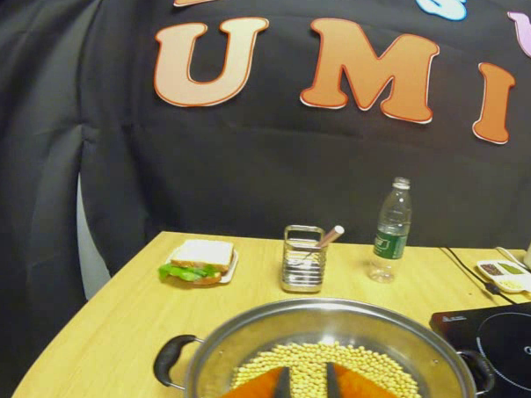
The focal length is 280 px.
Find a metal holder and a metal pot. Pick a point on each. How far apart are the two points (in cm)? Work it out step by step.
Metal holder: at (304, 257), depth ≈ 49.1 cm
Metal pot: at (339, 321), depth ≈ 32.9 cm
Offset in the image plane ≈ 8.5 cm
Depth offset = 49.1 - 32.9 = 16.2 cm
Distance = √(offset in the image plane² + depth offset²) = √(8.5² + 16.2²) = 18.3 cm
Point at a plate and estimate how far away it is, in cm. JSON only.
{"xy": [226, 277], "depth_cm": 50.8}
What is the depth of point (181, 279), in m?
0.494
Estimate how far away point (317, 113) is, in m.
0.693
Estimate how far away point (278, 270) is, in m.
0.583
